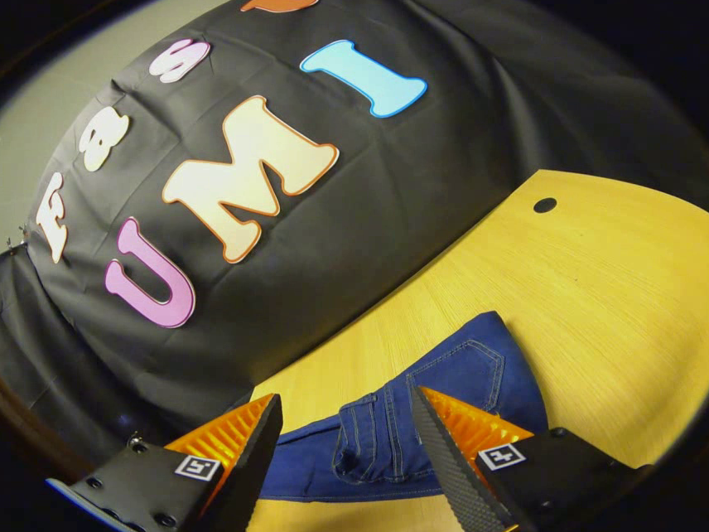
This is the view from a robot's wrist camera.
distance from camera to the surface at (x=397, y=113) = 508 mm.
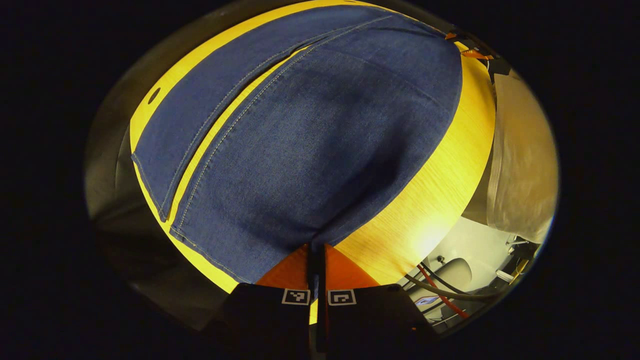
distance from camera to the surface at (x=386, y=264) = 119 mm.
